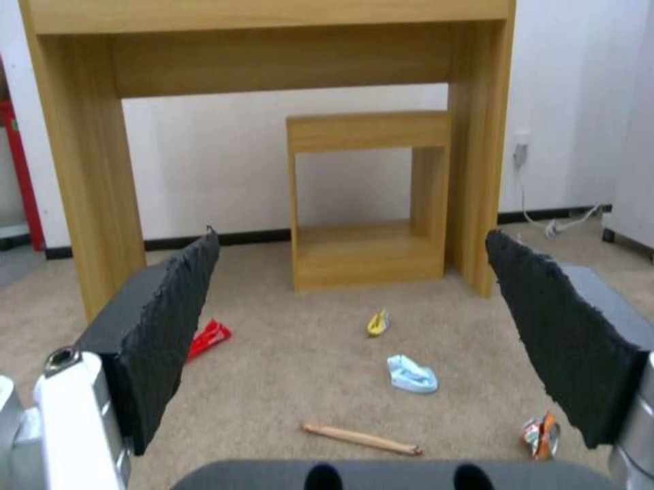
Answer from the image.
From where the camera stands, is the spot at pixel (448, 233) or the mask closer? It may not be in the frame, in which case answer "not visible".

mask

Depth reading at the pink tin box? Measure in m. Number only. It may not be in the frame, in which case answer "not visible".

not visible

If you measured straight from the spot at pixel (288, 50) to the stick at (361, 438) with a ruler, what would you get? Measure in m. Number only. It may not be in the frame, in which case answer "not visible".

1.06

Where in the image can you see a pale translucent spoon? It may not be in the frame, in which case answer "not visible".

not visible

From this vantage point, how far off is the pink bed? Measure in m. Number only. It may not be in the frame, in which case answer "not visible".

not visible

